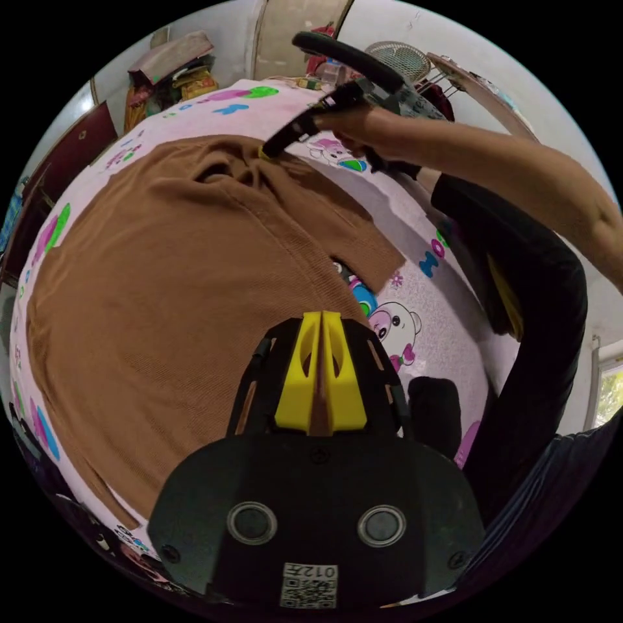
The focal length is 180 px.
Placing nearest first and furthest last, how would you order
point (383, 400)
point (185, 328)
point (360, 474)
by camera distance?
point (360, 474)
point (383, 400)
point (185, 328)

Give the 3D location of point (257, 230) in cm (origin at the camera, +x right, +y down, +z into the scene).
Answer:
(-7.0, -10.4, 20.3)

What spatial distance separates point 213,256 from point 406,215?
1.062 feet

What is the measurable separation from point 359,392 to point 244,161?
0.331m

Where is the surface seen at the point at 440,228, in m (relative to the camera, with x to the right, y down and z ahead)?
(0.267, -0.187, 0.308)

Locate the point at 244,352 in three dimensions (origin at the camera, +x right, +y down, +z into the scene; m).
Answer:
(-0.071, 0.037, 0.176)

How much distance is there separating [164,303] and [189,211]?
129 millimetres

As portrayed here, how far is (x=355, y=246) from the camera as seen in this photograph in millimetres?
230

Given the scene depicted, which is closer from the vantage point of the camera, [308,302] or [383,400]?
[383,400]

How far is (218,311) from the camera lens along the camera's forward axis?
0.579 ft

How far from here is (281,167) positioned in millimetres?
224

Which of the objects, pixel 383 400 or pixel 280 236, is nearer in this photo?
pixel 383 400

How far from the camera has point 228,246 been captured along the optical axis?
0.191m

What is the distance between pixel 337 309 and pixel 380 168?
0.341m

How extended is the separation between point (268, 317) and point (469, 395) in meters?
0.384

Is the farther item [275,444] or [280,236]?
[280,236]

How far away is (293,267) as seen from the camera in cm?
20.3

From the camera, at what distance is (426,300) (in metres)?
0.256

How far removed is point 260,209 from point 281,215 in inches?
1.15

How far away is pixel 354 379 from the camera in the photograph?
0.078 metres

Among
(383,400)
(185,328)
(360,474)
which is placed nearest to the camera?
(360,474)

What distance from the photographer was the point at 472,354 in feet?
0.892

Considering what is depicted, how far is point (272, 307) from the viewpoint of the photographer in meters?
0.189
